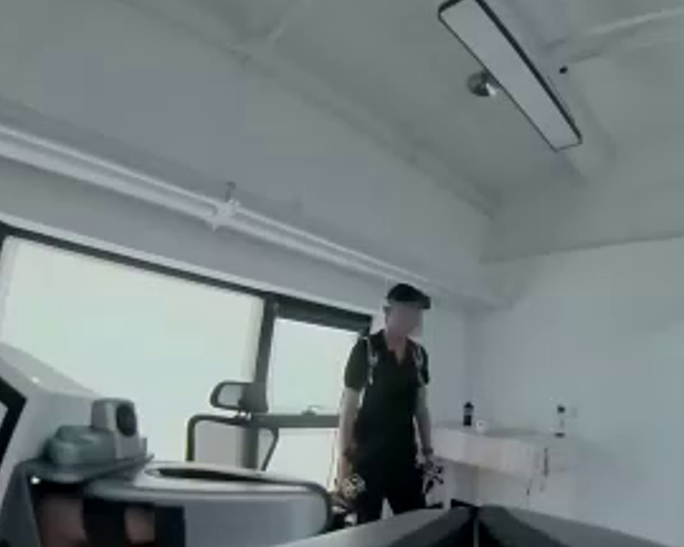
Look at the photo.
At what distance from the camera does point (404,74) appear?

2.64 m

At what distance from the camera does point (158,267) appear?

2.57 m

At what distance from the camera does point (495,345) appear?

3.32 m

